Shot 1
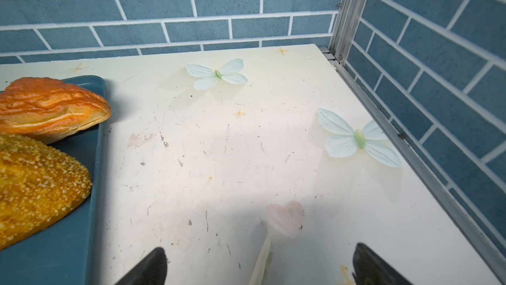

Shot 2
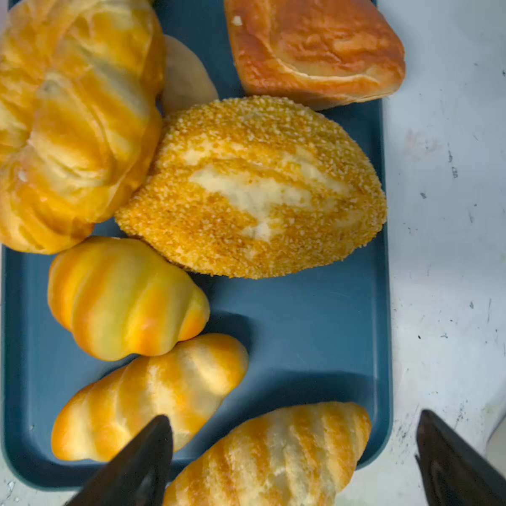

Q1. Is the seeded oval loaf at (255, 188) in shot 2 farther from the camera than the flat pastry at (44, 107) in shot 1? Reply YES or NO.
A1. NO

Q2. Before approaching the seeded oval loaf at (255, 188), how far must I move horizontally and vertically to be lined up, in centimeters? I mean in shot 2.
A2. 1.6 to the left / 5.5 up

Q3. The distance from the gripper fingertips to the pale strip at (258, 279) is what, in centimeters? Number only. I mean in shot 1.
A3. 7.2

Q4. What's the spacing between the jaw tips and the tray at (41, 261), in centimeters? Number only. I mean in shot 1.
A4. 18.1

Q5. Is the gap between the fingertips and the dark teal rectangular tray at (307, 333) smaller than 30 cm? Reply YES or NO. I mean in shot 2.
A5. YES

